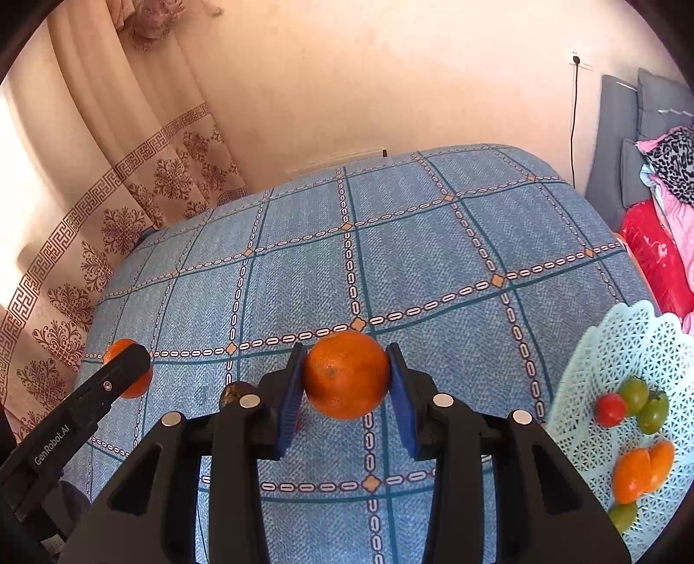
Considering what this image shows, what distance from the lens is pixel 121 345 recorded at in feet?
0.39

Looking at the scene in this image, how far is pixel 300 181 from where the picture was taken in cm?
41.2

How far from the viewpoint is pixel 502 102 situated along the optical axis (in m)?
0.72

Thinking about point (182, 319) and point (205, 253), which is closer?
point (182, 319)

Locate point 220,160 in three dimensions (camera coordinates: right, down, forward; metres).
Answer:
(-0.483, -0.483, 0.882)

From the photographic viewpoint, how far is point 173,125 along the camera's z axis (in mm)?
682

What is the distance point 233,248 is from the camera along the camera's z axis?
1.103 ft

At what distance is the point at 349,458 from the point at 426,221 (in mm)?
239

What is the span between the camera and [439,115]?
0.81 meters

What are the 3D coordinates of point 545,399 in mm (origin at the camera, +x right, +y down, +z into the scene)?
(145, 83, 137)

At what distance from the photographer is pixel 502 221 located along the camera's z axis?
0.780 ft

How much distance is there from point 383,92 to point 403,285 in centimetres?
86.2

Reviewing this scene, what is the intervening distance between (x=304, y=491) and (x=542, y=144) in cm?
137.1

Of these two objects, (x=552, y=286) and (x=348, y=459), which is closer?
(x=348, y=459)

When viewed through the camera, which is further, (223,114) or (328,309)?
(223,114)

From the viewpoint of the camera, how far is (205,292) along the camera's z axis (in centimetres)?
29.4

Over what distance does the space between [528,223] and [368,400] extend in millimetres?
249
